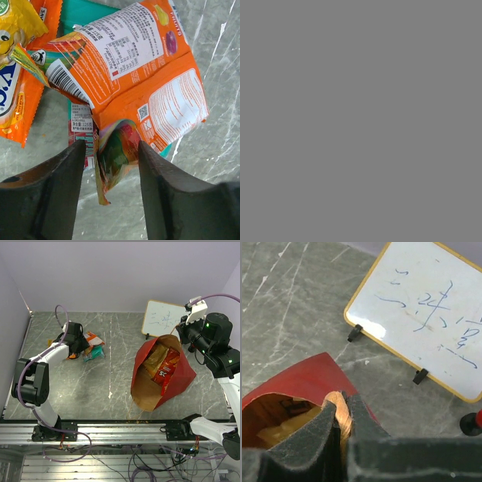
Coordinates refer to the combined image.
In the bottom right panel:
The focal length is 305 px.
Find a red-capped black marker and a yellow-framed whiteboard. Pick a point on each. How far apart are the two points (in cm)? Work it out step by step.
Red-capped black marker: at (481, 420), depth ≈ 49.6 cm
Yellow-framed whiteboard: at (443, 313), depth ≈ 55.0 cm
Difference across the image ≈ 18.8 cm
Depth difference = 55.0 − 49.6 = 5.4 cm
Distance = √(difference across the image² + depth difference²) = √(18.8² + 5.4²) = 19.6 cm
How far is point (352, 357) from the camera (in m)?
0.581
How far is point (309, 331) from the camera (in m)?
0.591
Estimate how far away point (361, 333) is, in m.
0.604
